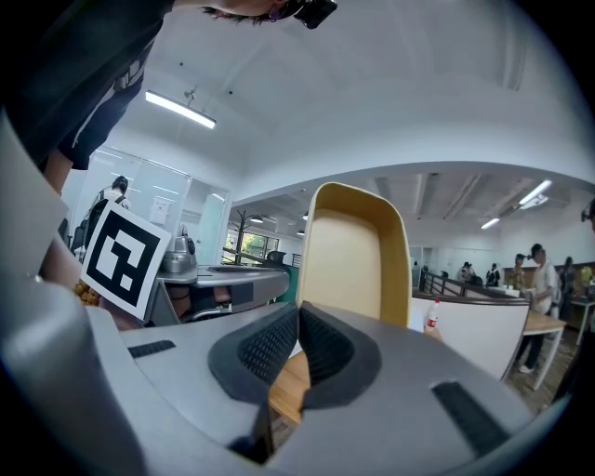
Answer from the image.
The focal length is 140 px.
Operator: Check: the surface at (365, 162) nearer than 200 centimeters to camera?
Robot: yes
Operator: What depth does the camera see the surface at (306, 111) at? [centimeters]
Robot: 210.4
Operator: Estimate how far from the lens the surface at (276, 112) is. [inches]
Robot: 85.6
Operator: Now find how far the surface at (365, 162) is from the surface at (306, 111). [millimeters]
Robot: 1807
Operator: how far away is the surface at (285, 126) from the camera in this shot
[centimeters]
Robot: 242.1
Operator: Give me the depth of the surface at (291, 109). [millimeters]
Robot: 2074
